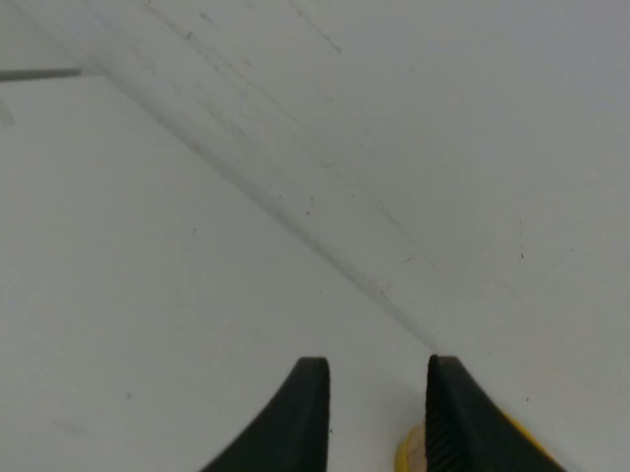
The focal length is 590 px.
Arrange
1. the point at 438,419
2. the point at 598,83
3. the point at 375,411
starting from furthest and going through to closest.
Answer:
the point at 598,83, the point at 375,411, the point at 438,419

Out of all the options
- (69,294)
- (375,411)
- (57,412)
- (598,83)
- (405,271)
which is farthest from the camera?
(405,271)

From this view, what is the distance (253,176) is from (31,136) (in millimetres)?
278

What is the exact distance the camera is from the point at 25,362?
34.7 cm

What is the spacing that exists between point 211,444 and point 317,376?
12.37 inches

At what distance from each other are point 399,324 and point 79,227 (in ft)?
1.487

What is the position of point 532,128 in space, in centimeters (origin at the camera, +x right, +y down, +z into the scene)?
(25.7, -12.8, 68.8)

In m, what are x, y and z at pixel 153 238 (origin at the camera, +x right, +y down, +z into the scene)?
(-0.144, 0.002, 0.546)

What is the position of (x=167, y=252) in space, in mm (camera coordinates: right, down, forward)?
(-132, 15, 543)

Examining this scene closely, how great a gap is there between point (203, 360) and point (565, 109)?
0.499 meters

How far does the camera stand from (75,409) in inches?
13.52

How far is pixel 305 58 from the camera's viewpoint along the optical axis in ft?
2.285

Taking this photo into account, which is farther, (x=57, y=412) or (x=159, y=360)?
(x=159, y=360)

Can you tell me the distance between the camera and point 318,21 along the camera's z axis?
679 millimetres

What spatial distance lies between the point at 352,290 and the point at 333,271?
3.7cm

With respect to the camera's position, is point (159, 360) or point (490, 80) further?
point (490, 80)

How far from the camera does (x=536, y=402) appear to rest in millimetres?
833

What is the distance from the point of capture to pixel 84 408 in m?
0.348

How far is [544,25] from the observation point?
64.7cm

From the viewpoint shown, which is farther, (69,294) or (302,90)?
(302,90)

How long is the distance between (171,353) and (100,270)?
8.4 centimetres

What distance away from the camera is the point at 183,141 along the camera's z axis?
0.765 m

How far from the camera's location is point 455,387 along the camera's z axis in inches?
3.89
